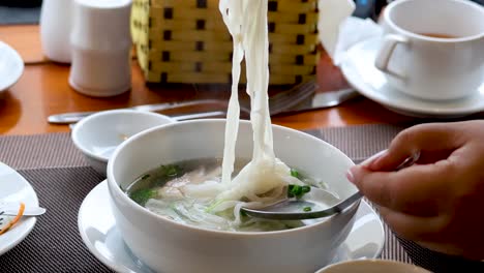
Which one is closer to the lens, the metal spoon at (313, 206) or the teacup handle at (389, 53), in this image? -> metal spoon
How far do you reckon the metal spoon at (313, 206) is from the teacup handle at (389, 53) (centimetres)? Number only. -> 28.5
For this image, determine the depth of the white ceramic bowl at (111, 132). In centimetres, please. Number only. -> 102.1
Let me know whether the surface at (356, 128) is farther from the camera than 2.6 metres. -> No.
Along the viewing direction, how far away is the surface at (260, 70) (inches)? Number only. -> 34.1
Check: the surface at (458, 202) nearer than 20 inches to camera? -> No.
